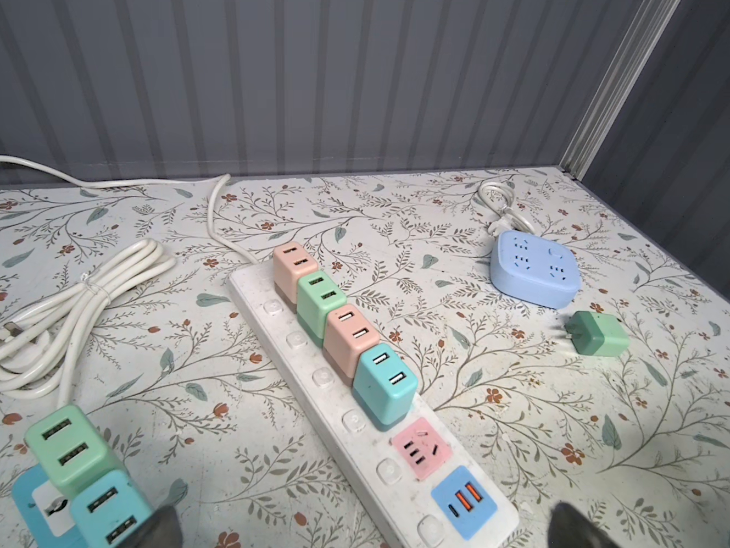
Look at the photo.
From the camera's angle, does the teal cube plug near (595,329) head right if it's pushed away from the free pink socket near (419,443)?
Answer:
yes
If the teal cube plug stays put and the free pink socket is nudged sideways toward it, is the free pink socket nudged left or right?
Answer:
right
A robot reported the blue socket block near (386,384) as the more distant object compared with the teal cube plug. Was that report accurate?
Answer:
no
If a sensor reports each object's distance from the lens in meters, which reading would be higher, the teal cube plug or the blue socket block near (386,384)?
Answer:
the teal cube plug
